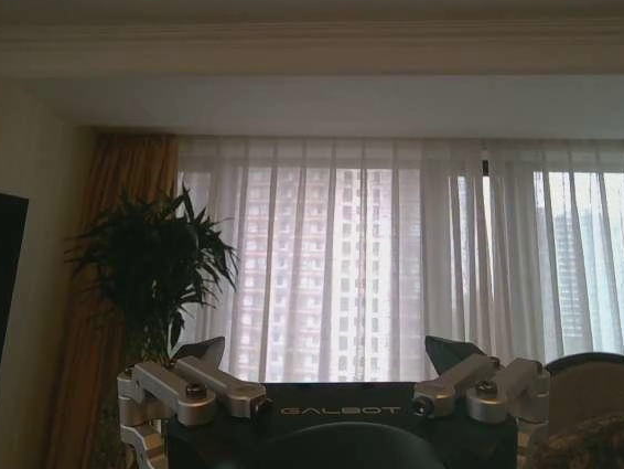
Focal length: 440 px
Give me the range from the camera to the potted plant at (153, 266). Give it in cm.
I'd say 184.5 centimetres.
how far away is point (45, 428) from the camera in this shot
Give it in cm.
Roughly 234.1 centimetres.
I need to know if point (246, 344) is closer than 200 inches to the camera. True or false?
True.
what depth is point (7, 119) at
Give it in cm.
204.9 centimetres or so.
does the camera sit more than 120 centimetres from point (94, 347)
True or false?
True.
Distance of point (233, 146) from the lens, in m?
Point (233, 146) sits about 2.854 metres away.
